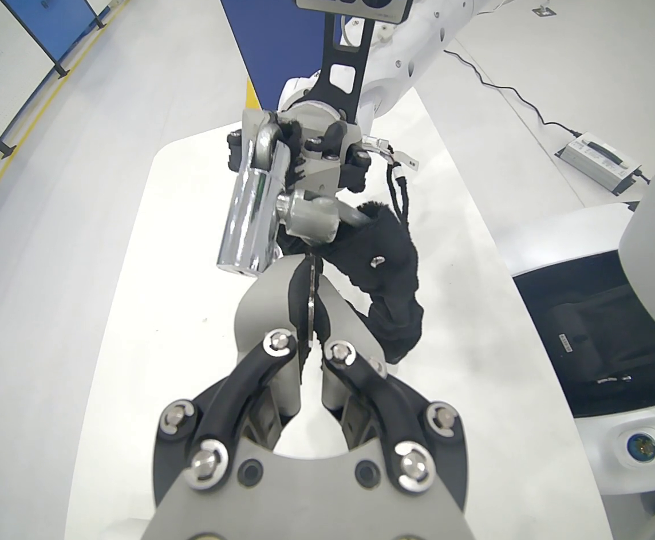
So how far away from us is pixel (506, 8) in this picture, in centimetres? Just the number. 185
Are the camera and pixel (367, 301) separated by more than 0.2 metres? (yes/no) yes
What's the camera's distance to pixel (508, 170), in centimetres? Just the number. 120
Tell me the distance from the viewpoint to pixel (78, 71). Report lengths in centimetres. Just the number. 294
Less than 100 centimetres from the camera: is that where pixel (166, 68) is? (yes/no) no
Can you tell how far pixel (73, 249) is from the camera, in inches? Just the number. 58
